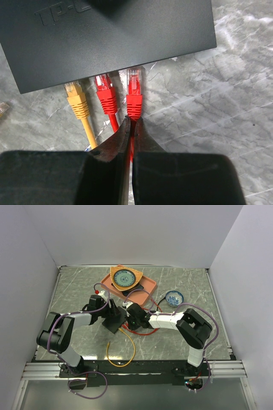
Estimate how far from the lens the yellow plug at pixel (x=74, y=92) is. (Unit: m)
=> 0.142 metres
Is the camera closer to the switch at pixel (x=111, y=38) than to the red plug at pixel (x=103, y=86)? Write 1 for yes and 0 for no.
=> 1
The spot at (x=62, y=116) vs the spot at (x=237, y=83): how much deeper into the scene is the first? (Unit: m)
=> 0.043 metres
In this photo, does the spot at (x=195, y=57) lie less than 0.3 metres from the point the shot was taken from? Write 1 for yes and 0 for no.
=> 1
Looking at this photo, what's the depth of the spot at (x=150, y=45)? (Unit: m)
=> 0.110 metres
The spot at (x=200, y=34) is how far from the camera? (Unit: m)
=> 0.103 metres
How far is the red plug at pixel (x=103, y=86) from the spot at (x=237, y=83)? (Unit: m)
=> 0.104 metres
For the log: distance between the switch at pixel (x=111, y=38) and the spot at (x=150, y=45)? (Unit: m)
=> 0.028 metres
